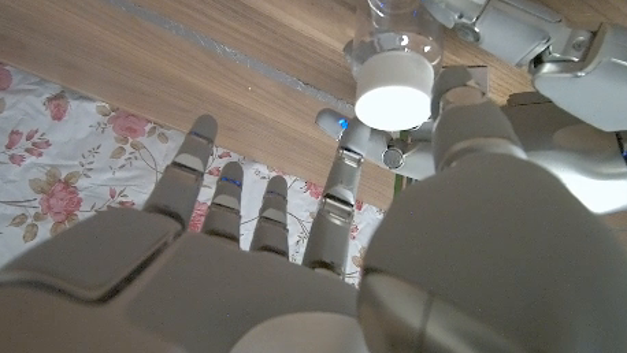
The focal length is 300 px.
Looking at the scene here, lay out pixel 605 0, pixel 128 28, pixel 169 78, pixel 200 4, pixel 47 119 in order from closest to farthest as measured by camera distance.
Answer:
pixel 605 0
pixel 200 4
pixel 128 28
pixel 169 78
pixel 47 119

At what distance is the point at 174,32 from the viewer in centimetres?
32.8

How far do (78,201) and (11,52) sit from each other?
0.214 meters

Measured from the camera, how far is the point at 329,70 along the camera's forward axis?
1.101 feet

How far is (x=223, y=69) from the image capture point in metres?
0.366

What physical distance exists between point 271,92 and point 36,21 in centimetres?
28.9

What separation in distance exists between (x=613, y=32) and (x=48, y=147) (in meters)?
0.642

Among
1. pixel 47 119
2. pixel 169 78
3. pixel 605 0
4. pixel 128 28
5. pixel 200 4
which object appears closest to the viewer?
pixel 605 0

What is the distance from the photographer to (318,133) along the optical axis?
0.455m

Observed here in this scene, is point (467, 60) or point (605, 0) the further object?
point (467, 60)

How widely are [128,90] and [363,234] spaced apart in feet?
1.660

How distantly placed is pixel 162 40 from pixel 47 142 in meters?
0.293

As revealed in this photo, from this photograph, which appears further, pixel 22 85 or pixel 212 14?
pixel 22 85

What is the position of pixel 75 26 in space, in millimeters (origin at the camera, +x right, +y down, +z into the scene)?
(-280, -162, 349)

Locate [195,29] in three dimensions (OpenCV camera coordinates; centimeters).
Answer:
(-12.6, -14.3, 31.9)

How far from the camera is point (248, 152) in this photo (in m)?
0.565

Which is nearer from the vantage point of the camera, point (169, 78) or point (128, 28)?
point (128, 28)

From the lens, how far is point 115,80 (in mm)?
433

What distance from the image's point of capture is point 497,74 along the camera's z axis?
299 mm

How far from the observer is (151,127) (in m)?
0.536

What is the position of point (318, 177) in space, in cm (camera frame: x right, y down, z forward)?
(0.8, 0.2, 60.6)

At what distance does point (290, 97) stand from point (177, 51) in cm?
14.3

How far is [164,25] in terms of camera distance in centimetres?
32.2
